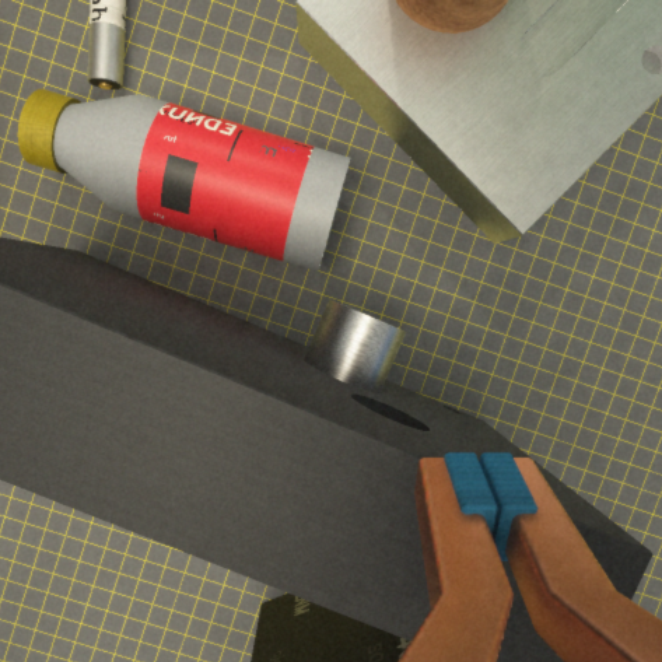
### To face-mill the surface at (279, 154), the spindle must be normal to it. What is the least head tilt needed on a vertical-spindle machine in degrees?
35

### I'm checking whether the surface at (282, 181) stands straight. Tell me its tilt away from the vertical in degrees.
81

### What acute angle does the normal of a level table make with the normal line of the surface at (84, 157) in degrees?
34

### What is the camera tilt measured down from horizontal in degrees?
86

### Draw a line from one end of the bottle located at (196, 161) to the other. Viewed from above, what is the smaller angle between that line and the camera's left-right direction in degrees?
16

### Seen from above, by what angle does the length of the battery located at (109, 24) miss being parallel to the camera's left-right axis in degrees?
86

